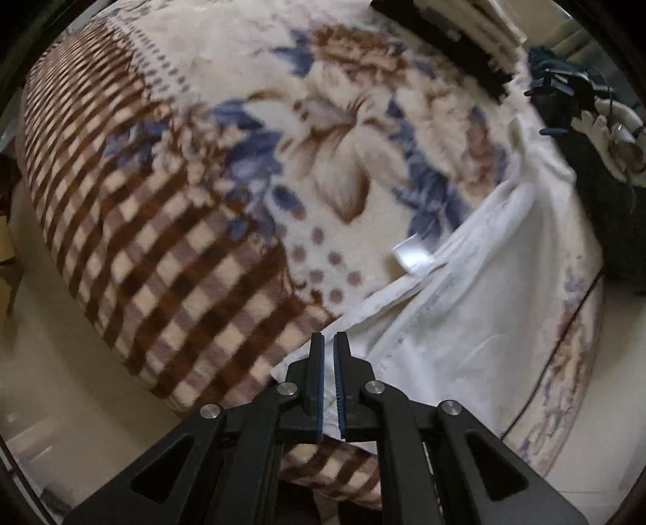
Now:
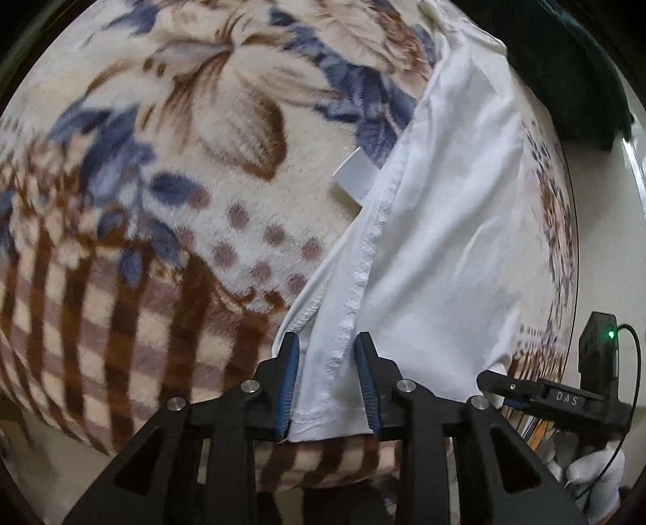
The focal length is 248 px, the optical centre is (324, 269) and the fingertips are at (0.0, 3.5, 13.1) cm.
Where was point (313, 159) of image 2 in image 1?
[378, 223]
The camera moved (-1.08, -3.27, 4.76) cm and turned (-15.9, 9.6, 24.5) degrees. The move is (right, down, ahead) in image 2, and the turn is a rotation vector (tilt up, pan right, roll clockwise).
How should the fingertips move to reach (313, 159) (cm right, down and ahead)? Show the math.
Same point in image 1: (378, 223)
Lens distortion: too large to triangulate
Depth by eye ≈ 11.7 cm
Right of the camera ≈ -0.6 cm
Down from the camera ≈ -5.6 cm
Offset = (right, down, depth) - fingertips = (-0.6, -5.6, 11.7) - (0.0, 3.5, 13.1) = (-0.6, -9.1, -1.4) cm
Between the fingers? no
